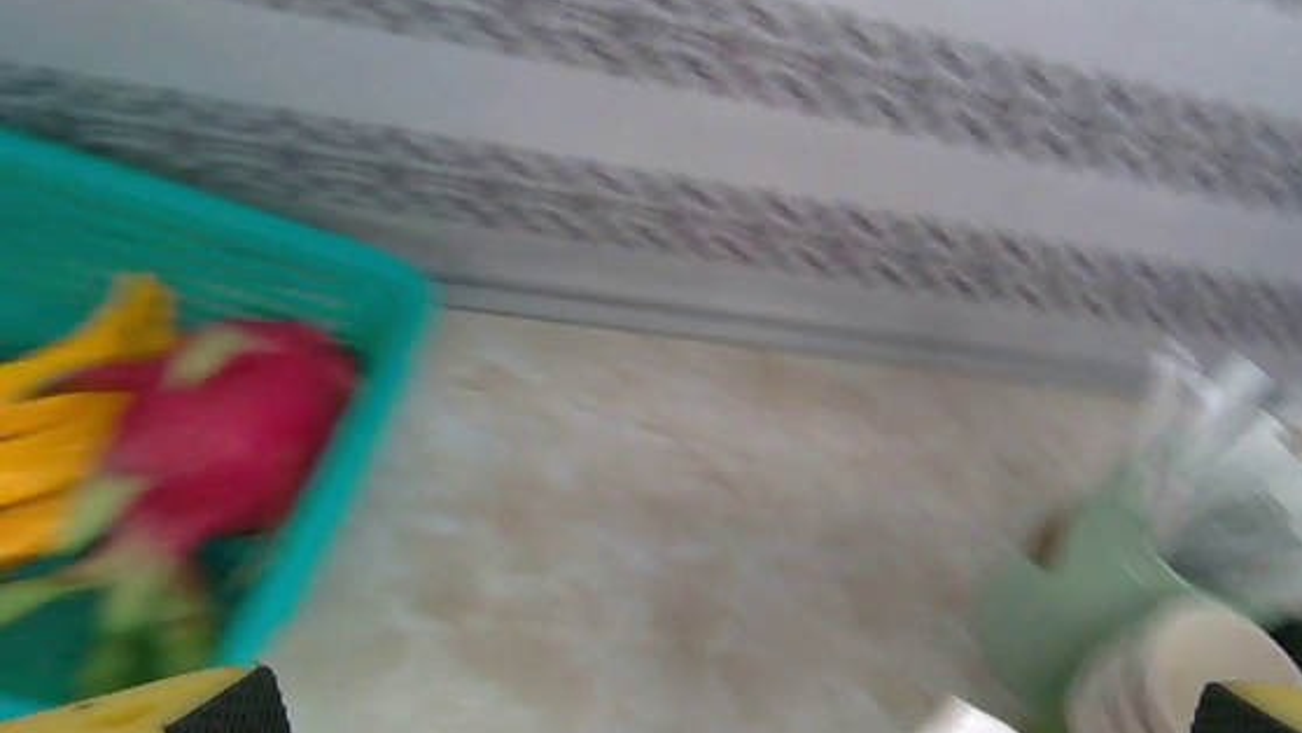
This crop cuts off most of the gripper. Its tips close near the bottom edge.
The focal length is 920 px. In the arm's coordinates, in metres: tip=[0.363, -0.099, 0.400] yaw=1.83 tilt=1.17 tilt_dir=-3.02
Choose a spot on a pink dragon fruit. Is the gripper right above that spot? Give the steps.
Pink dragon fruit: at (222, 435)
Going straight down, the gripper lands: below the image
Error right in the image ≈ -0.146 m
Error up in the image ≈ 0.209 m
Image right, in the arm's axes = (cos(yaw), sin(yaw)) = (cos(1.83), sin(1.83)) = (-0.256, 0.967)
Image up, in the arm's axes = (-sin(yaw), cos(yaw)) = (-0.967, -0.256)
Move = error right × image right + error up × image up = -0.146 × (-0.256, 0.967) + 0.209 × (-0.967, -0.256) = (-0.165, -0.195) m
Target = tip + move = (0.363, -0.099) + (-0.165, -0.195) = (0.198, -0.294) m
Length of the move = √((-0.165)² + (-0.195)²) = 0.255 m
Lined up (within 0.02 m)? 0.255 ≥ 0.02, so no
